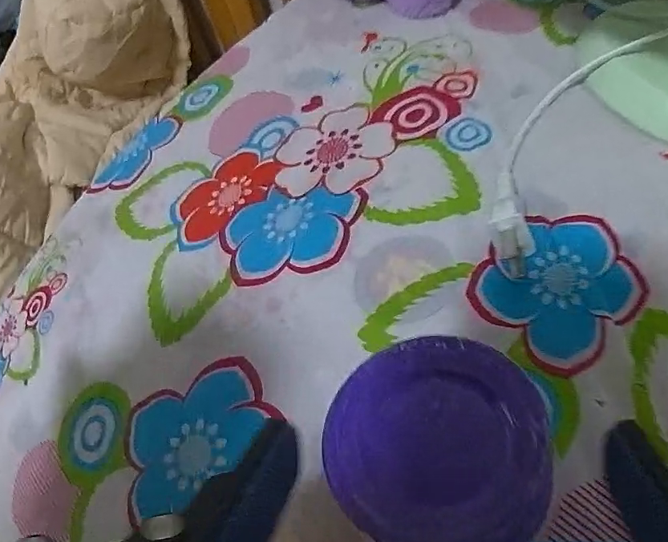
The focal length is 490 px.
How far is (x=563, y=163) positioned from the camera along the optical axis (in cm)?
23.6

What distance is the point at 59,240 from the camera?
316 mm

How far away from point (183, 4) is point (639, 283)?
70.1 centimetres

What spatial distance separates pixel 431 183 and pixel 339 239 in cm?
5.6

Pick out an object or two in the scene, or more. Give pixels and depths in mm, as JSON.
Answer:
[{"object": "purple cup", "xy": [439, 459], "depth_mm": 100}, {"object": "plug", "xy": [508, 231], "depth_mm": 203}]

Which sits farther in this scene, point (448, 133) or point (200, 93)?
point (200, 93)

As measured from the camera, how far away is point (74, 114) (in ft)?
1.829

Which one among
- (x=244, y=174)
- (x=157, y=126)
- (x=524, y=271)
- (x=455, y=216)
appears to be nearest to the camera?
(x=524, y=271)

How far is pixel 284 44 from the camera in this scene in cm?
37.3

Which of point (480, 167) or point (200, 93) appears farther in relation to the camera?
point (200, 93)

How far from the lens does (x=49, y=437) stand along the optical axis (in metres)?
0.231

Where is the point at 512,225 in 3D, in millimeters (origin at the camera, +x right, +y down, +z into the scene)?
(76, -20, 203)

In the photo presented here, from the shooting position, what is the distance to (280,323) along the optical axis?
228 millimetres

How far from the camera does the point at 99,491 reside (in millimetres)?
207

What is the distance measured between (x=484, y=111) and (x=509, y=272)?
11.5 centimetres

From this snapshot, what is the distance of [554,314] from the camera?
0.631ft

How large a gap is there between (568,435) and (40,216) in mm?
524

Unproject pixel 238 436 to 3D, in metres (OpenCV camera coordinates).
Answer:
(-0.044, 0.070, 0.203)
